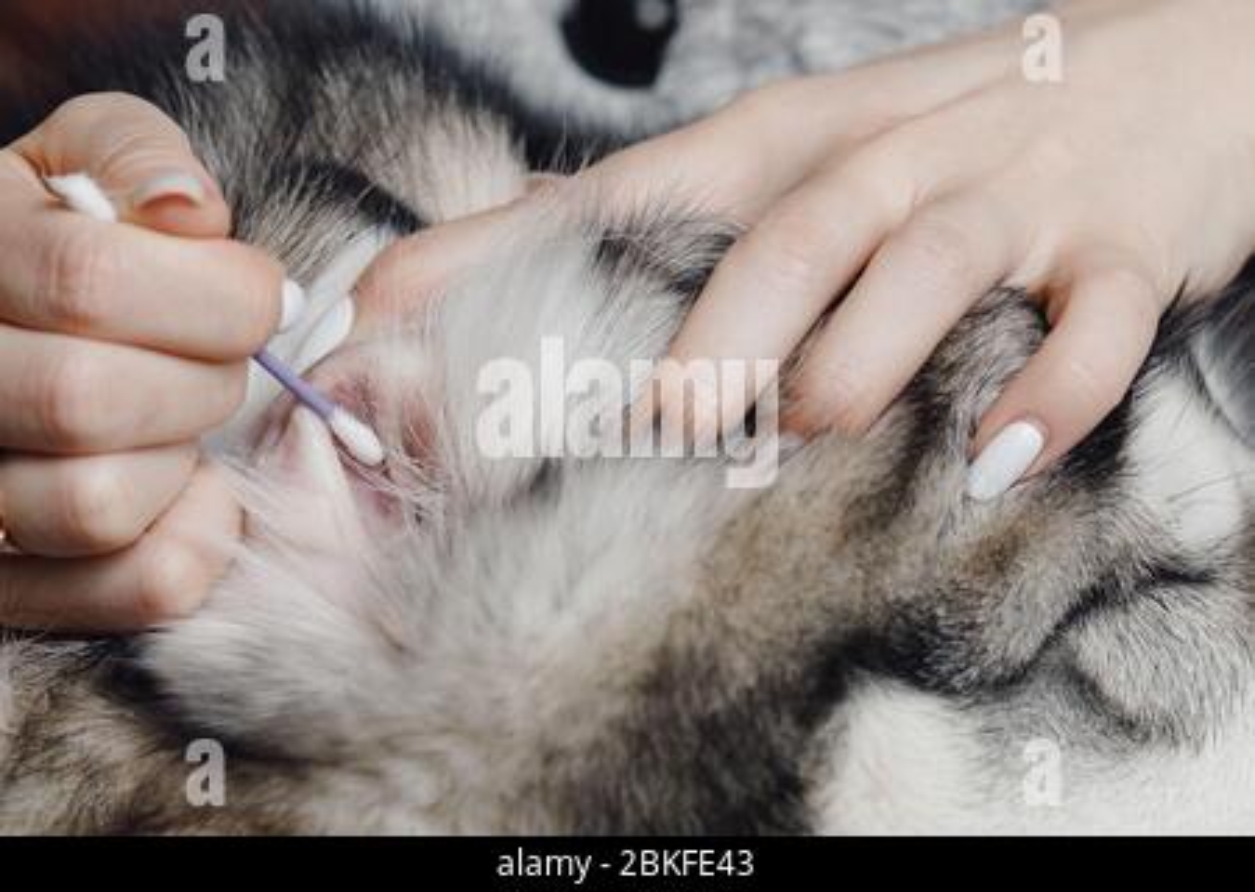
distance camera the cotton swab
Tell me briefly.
Approximately 15.6 inches.
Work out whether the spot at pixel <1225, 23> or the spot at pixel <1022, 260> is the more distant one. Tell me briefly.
The spot at pixel <1225, 23>, by depth.
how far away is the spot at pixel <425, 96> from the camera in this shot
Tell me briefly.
Roughly 19.1 inches from the viewpoint.
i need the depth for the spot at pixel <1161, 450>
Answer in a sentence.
That's 16.5 inches.
